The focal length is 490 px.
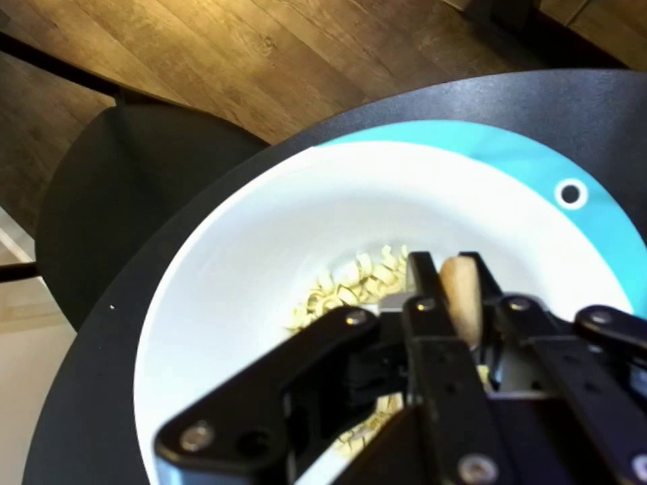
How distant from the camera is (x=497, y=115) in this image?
396 mm

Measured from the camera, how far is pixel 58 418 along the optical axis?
0.54m

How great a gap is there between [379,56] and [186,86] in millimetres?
514

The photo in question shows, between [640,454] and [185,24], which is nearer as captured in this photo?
[640,454]

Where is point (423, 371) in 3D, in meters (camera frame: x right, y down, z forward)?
(0.019, 0.025, 0.093)

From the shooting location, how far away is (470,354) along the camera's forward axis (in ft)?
0.32

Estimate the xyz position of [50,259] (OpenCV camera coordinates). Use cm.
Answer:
(-46.5, 3.0, 88.3)

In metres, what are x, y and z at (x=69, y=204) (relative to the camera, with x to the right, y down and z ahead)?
(-0.426, -0.064, 0.864)

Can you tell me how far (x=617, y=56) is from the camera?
3.291ft

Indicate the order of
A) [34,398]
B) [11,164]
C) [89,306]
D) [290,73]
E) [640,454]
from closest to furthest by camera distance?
[640,454], [89,306], [34,398], [290,73], [11,164]

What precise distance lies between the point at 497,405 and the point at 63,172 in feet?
3.01

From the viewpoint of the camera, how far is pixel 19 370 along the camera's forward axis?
1115mm

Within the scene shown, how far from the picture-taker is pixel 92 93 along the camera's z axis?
4.591 ft

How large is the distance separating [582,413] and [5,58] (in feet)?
5.84

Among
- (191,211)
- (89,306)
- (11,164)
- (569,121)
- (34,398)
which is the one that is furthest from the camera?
(11,164)

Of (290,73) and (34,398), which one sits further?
(290,73)

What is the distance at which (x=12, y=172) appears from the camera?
1.49m

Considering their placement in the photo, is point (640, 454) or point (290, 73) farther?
point (290, 73)

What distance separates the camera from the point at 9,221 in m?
1.48

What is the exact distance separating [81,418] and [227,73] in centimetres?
97.5

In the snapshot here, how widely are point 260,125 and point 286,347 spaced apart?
47.56 inches

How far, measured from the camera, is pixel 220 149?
771 mm
